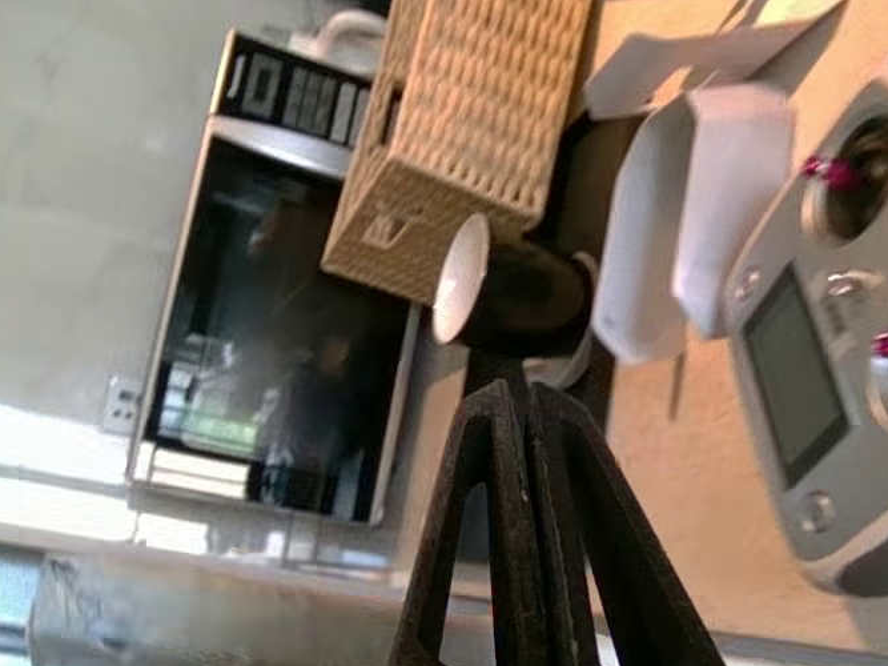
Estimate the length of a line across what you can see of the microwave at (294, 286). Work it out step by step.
Physical size ≈ 50.7 cm
Endpoints: (253, 503), (336, 70)
Apparent size = sqrt((336 - 253)^2 + (503 - 70)^2) = 441 px
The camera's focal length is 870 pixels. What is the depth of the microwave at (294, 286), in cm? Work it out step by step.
Depth = focal length * physical size / apparent size = 870 * 50.7 / 441 = 100.0 cm
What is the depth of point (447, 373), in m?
0.91
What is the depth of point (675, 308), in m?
0.53
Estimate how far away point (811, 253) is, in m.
0.35
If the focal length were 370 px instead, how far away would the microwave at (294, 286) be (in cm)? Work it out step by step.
Depth = focal length * physical size / apparent size = 370 * 50.7 / 441 = 42.5 cm
